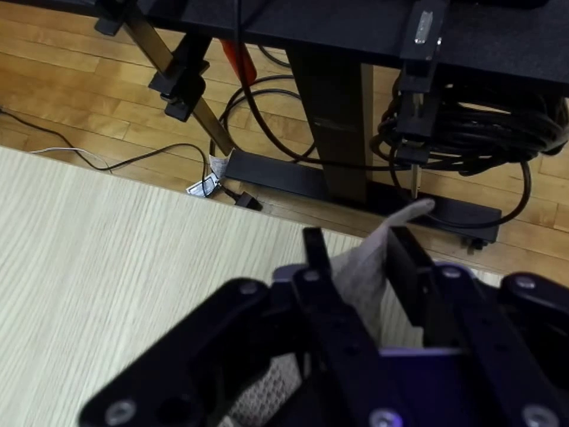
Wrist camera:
Along the viewing direction, how far away is the spot at (516, 400)?
A. 13.6 cm
B. 2.2 cm
C. 4.0 cm
D. 7.4 cm
D
When you look at this picture and think about how far things are from the camera, which would you say is nearer, the spot at (120, 388) or the spot at (134, 139)?
A. the spot at (120, 388)
B. the spot at (134, 139)
A
Estimate depth: the spot at (89, 325).
A. 16.0 cm
B. 8.1 cm
C. 31.6 cm
D. 4.1 cm
C
How far is the spot at (224, 78) from me, looking through this camera?
A. 249.9 cm
B. 119.5 cm
C. 522.7 cm
D. 1093.5 cm
B
For the log: distance between the spot at (50, 357) and the spot at (516, 400)?
A. 22.3 cm
B. 48.6 cm
C. 32.9 cm
D. 15.1 cm
C
Which sits closer to the camera, the spot at (50, 357) or the spot at (221, 70), in this frame?
A. the spot at (221, 70)
B. the spot at (50, 357)
B
